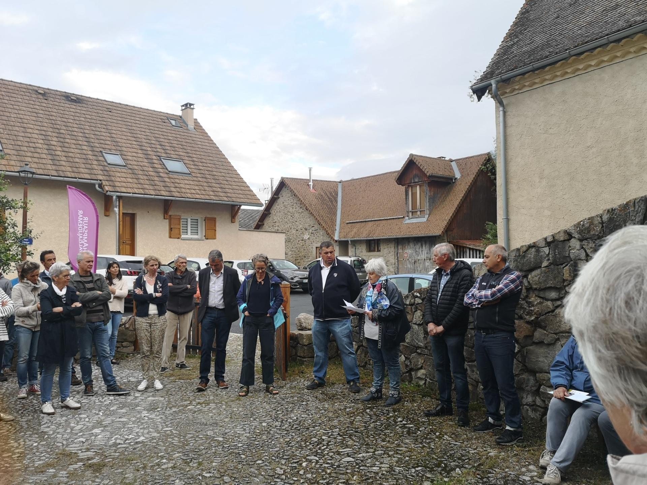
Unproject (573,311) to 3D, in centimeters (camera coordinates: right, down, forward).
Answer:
(56, 15, 114)

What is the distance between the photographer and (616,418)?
110 centimetres

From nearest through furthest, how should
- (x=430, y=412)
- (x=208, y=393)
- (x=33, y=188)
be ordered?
1. (x=430, y=412)
2. (x=208, y=393)
3. (x=33, y=188)

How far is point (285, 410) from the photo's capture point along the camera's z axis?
19.3ft

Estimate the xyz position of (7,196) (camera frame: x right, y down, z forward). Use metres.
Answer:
(-11.27, -1.65, 18.25)

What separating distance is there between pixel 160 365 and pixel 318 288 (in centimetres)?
279

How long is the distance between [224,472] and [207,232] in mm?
20183

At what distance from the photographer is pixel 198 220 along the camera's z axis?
23734 millimetres

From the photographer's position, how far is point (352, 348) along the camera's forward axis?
22.3 feet

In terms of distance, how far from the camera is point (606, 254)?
43.3 inches

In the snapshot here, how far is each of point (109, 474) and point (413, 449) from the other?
8.46 feet

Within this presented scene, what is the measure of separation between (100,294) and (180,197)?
15.7 m

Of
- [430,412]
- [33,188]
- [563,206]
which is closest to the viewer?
[430,412]

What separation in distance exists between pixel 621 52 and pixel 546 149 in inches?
94.2

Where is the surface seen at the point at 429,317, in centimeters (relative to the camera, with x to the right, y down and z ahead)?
(116, 82, 559)

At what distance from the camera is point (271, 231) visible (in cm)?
2708

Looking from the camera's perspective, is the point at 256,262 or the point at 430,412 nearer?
the point at 430,412

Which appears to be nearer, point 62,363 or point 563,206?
point 62,363

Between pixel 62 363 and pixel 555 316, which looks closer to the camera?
pixel 555 316

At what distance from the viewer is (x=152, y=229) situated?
72.1 feet

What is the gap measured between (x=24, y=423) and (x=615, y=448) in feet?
18.9

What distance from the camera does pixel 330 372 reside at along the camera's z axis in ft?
24.8

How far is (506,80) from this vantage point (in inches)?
469
